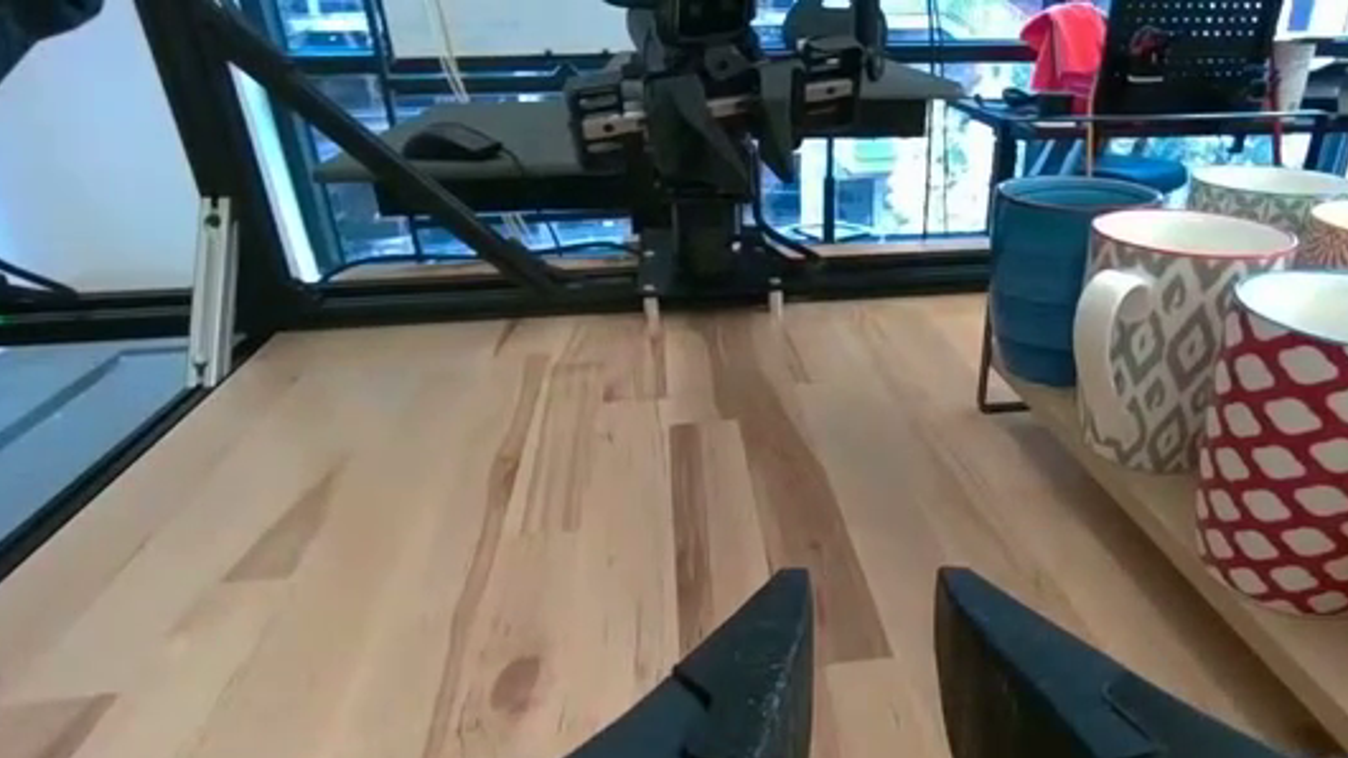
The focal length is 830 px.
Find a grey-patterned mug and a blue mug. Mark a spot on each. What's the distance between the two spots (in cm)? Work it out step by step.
Grey-patterned mug: at (1173, 255), depth ≈ 32.9 cm
Blue mug: at (1049, 207), depth ≈ 41.3 cm
Offset in the image plane ≈ 5.1 cm
Depth offset = 41.3 - 32.9 = 8.4 cm
Straight-line distance = sqrt(offset in the image plane^2 + depth offset^2) = sqrt(5.1^2 + 8.4^2) = 9.8 cm
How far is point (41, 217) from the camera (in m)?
2.94
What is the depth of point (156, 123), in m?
2.90
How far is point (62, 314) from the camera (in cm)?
65.7
